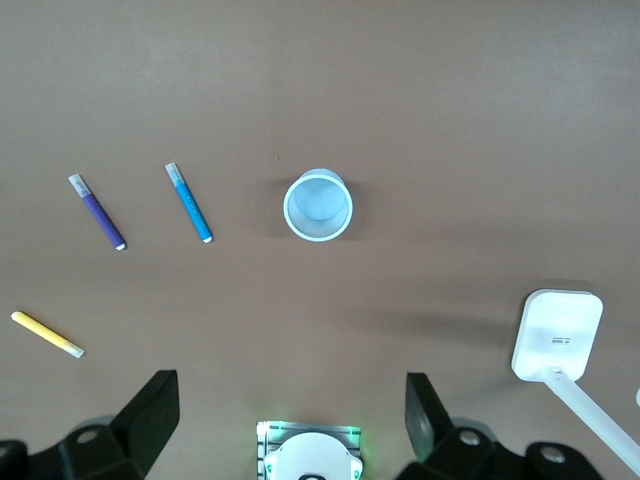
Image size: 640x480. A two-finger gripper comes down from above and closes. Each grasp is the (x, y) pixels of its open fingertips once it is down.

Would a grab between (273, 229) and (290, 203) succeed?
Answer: No

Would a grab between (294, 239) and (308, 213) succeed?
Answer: Yes

